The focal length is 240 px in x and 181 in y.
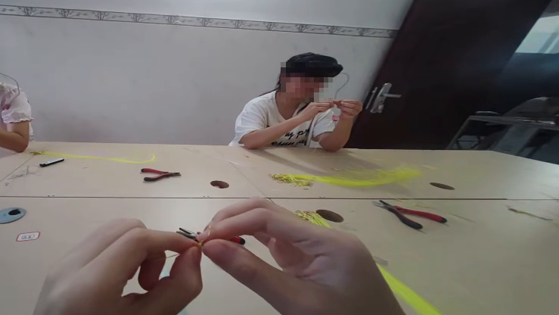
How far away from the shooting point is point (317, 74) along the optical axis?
1.18 m

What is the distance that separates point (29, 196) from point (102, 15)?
180.7cm

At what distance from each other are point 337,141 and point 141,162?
85.3 cm

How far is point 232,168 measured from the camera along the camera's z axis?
2.823 feet

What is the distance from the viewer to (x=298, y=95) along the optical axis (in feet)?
3.88

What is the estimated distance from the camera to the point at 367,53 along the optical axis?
245.5cm

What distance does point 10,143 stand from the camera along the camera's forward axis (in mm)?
523

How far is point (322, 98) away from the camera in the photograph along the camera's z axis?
4.101 ft

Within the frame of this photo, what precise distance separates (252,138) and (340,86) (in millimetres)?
482

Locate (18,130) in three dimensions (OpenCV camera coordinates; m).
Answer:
(-0.873, -0.121, 0.554)

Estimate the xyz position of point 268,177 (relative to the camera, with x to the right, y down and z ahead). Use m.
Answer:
(-0.036, 0.087, 0.849)

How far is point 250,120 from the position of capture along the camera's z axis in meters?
1.19

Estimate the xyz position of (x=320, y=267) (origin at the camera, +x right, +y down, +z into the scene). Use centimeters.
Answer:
(1.6, 7.0, 14.4)

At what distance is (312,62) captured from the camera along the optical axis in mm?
1143

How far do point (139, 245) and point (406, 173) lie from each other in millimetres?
1189

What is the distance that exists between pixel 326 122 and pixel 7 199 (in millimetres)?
1348

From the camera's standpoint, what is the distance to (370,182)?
39.64 inches
